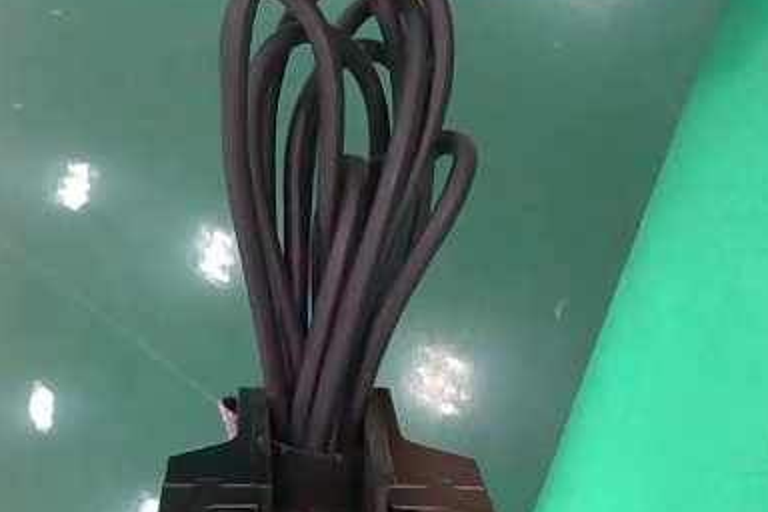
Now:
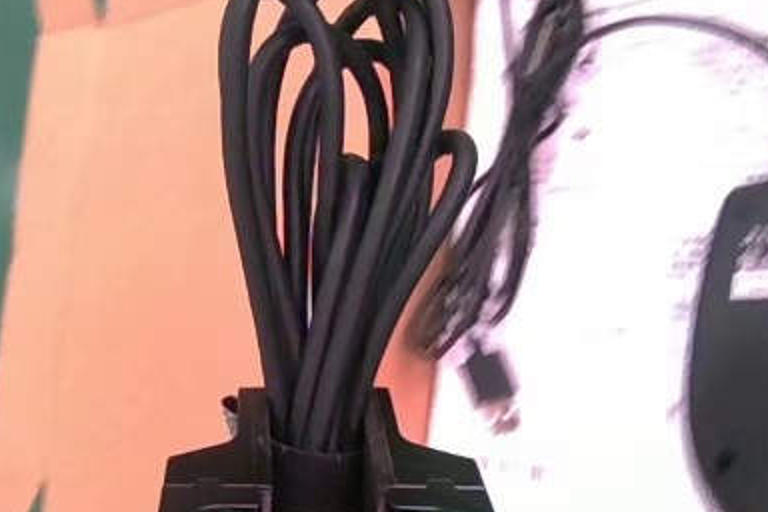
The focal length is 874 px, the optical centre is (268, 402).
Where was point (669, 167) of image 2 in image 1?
out of view
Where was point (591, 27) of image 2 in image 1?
out of view
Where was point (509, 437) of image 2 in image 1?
out of view
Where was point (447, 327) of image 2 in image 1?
out of view
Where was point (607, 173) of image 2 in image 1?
out of view
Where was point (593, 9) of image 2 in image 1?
out of view
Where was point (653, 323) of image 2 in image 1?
out of view
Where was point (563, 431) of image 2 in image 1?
out of view
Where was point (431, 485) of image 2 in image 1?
on the gripper
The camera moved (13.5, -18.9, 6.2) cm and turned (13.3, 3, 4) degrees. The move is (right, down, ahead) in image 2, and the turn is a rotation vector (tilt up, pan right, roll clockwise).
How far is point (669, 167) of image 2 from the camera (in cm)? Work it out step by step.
In image 1: out of view, so can't triangulate
Depth by eye ≈ 25.4 cm
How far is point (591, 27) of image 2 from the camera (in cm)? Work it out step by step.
In image 1: out of view, so can't triangulate
Depth by eye ≈ 27.2 cm
